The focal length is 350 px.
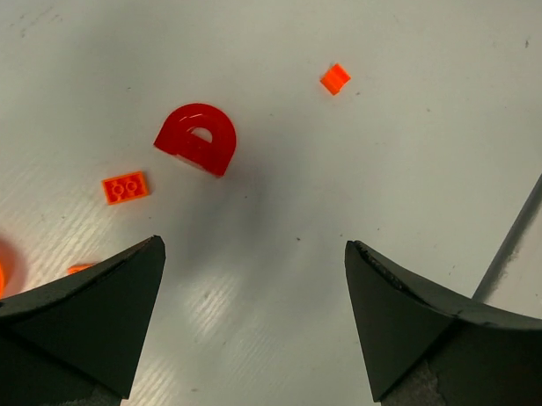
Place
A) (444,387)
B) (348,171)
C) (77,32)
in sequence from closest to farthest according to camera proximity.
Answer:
1. (444,387)
2. (77,32)
3. (348,171)

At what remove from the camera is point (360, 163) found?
27.2 centimetres

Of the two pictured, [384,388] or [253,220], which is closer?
[384,388]

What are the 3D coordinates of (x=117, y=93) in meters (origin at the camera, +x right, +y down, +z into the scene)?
(-0.099, -0.070, 0.219)

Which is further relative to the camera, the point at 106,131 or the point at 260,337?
the point at 260,337

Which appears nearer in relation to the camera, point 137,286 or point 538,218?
point 137,286

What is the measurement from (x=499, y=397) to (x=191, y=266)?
197mm

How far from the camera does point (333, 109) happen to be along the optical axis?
26.5 cm

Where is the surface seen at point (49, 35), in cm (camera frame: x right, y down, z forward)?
(-13.6, -10.3, 20.8)

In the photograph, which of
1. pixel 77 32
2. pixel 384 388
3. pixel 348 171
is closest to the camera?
pixel 384 388

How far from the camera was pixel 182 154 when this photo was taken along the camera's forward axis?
21.4 cm

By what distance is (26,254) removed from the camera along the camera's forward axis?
0.202 m

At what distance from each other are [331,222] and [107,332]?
0.191 metres

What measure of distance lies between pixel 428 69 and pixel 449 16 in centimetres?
5.5

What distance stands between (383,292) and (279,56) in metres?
0.202

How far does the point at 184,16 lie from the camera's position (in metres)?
0.232

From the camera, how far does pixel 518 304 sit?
1.034ft

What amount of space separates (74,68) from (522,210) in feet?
1.272

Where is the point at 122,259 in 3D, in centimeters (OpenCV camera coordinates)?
(-4.9, 1.9, 11.3)

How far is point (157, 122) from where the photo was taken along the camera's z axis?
0.226 m

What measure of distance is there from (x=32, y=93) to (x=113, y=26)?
0.216 feet

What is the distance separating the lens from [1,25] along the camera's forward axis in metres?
0.201

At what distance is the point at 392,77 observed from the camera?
282 millimetres
